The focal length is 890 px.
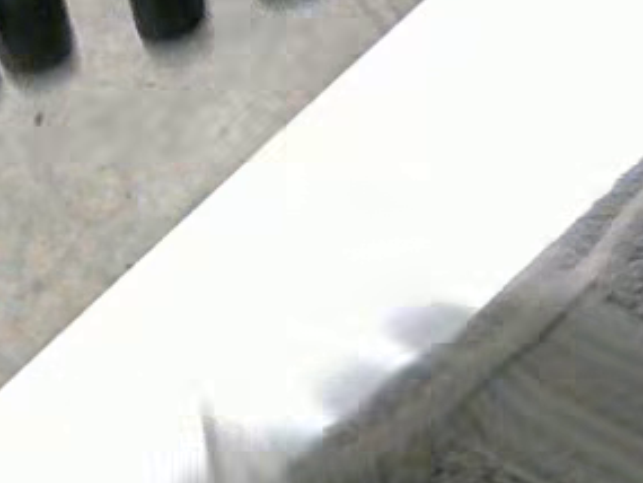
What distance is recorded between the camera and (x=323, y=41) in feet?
1.850

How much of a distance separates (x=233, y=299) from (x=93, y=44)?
0.208m

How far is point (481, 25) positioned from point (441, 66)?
0.112 feet

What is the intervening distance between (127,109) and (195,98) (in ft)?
0.137

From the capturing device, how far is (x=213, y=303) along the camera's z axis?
0.397 m

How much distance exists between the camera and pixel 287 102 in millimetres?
559

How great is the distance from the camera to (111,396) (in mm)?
387

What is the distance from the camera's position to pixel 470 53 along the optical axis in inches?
17.63

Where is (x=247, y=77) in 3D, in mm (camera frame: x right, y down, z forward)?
(-46, -100, 549)

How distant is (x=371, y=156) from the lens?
0.419 meters

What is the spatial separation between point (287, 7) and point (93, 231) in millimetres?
182

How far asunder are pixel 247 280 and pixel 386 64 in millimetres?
193

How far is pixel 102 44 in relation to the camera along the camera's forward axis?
1.685 feet

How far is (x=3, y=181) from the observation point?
19.76 inches

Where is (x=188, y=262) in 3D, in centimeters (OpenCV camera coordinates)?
(-7.0, 1.1, 46.5)

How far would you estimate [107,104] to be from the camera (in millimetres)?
519

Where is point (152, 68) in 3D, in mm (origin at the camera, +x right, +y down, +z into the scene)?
(-100, -102, 526)
